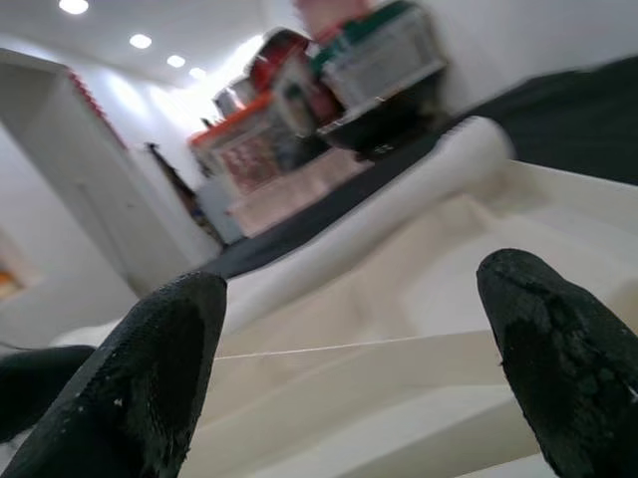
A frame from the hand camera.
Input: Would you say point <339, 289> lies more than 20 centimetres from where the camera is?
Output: Yes
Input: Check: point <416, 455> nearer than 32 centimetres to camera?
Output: Yes
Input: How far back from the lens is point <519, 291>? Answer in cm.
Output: Somewhere near 8.0 centimetres.
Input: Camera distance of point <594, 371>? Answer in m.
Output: About 0.062 metres from the camera.
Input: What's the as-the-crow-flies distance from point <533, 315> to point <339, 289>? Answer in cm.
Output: Best guess: 21.7 centimetres.
